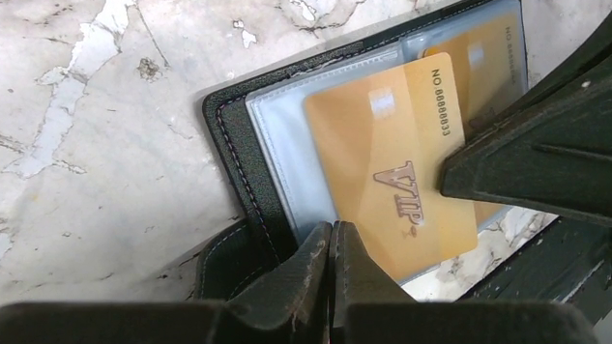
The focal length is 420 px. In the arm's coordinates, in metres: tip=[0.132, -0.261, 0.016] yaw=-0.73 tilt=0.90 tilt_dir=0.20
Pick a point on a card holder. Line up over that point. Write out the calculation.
Card holder: pixel (273, 243)
Going straight down, the gripper lands at: (320, 224)
Error right in the image ≈ -0.023 m
Error up in the image ≈ -0.002 m
Image right, in the arm's axes = (cos(yaw), sin(yaw)) = (cos(-0.73), sin(-0.73)) = (0.745, -0.667)
Image up, in the arm's axes = (-sin(yaw), cos(yaw)) = (0.667, 0.745)
Move = error right × image right + error up × image up = -0.023 × (0.745, -0.667) + (-0.002) × (0.667, 0.745) = (-0.018, 0.014) m
Goal = tip + move = (0.132, -0.261) + (-0.018, 0.014) = (0.114, -0.247) m
Distance to move = √((-0.018)² + 0.014²) = 0.023 m
Lined up to begin with (within 0.02 m)? 0.023 ≥ 0.02, so no
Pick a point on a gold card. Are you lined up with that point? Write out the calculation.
Gold card: pixel (383, 119)
Going straight down, the gripper lands at: (320, 224)
Error right in the image ≈ 0.018 m
Error up in the image ≈ 0.039 m
Image right, in the arm's axes = (cos(yaw), sin(yaw)) = (cos(-0.73), sin(-0.73)) = (0.745, -0.667)
Image up, in the arm's axes = (-sin(yaw), cos(yaw)) = (0.667, 0.745)
Move = error right × image right + error up × image up = 0.018 × (0.745, -0.667) + 0.039 × (0.667, 0.745) = (0.039, 0.017) m
Goal = tip + move = (0.132, -0.261) + (0.039, 0.017) = (0.171, -0.244) m
Distance to move = √(0.039² + 0.017²) = 0.043 m
Lined up (within 0.02 m)? 0.043 ≥ 0.02, so no
